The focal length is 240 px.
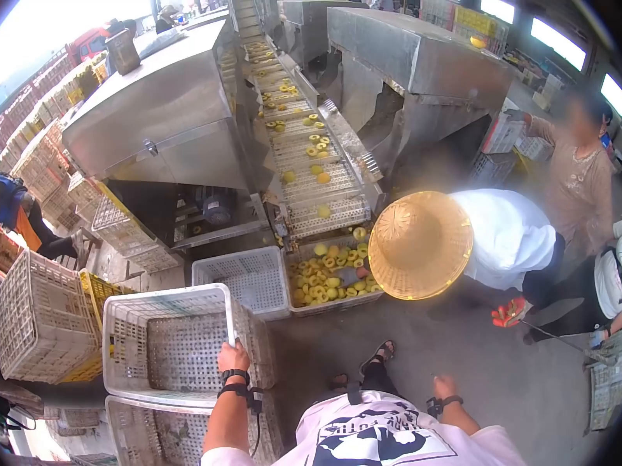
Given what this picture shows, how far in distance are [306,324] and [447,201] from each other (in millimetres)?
1120

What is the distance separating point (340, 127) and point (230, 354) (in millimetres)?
1305

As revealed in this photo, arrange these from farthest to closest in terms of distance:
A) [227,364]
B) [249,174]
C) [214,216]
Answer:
[214,216], [249,174], [227,364]

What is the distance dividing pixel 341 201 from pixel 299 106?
91.0 centimetres

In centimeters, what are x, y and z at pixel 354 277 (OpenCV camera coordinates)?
(22.9, 23.1, 121.1)

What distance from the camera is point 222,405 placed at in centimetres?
36.7

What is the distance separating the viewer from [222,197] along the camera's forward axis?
1130 millimetres

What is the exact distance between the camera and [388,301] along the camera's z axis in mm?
1253

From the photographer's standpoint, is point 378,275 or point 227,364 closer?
point 227,364

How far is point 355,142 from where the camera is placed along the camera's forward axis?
4.123 feet

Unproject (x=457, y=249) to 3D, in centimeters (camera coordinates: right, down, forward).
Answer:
(40.2, 4.1, 56.5)

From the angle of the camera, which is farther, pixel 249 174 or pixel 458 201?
pixel 249 174

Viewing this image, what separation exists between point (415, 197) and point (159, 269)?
60.97 inches

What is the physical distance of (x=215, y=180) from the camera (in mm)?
823

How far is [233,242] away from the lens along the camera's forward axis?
1.594m

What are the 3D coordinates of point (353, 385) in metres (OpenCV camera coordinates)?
(0.108, 0.366, 0.484)

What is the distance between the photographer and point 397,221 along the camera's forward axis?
58.9 cm

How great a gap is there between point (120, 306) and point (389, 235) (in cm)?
98.7

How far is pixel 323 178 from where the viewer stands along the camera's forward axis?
123.4 cm

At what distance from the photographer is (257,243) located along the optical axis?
154.5cm

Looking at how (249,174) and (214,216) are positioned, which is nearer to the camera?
(249,174)

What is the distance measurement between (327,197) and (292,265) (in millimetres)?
535

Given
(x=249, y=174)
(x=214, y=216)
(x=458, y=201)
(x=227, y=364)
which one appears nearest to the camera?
(x=227, y=364)
